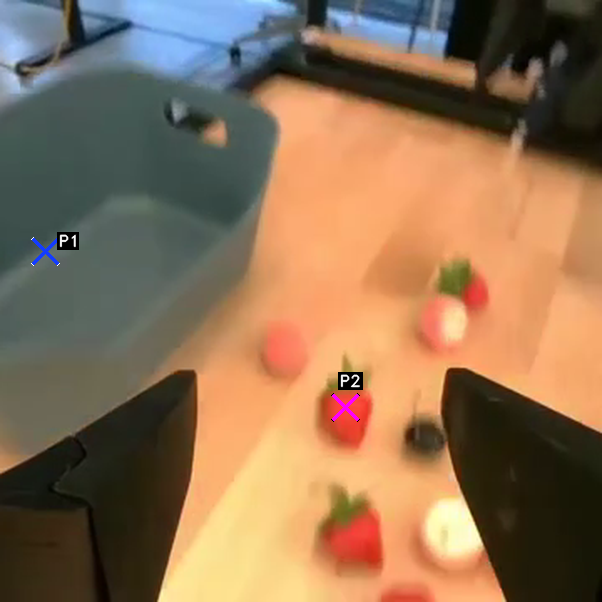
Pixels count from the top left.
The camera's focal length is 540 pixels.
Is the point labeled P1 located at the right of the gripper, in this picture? No.
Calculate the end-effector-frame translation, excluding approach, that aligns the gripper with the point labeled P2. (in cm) right by 3.7, down by 11.4
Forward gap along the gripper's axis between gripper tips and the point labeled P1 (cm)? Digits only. 33.5
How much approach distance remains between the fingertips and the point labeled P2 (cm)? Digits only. 19.1
